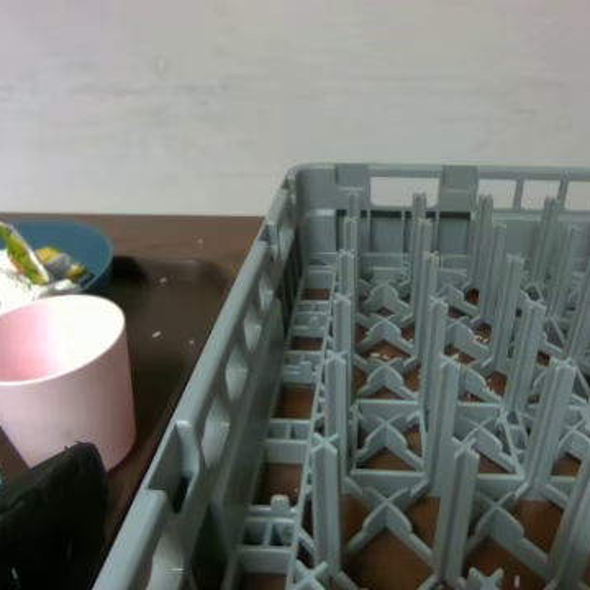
### Camera distance of the grey rack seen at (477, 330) in mm?
418 mm

### Should the end effector go left or right so it's aligned with the grey rack?
right

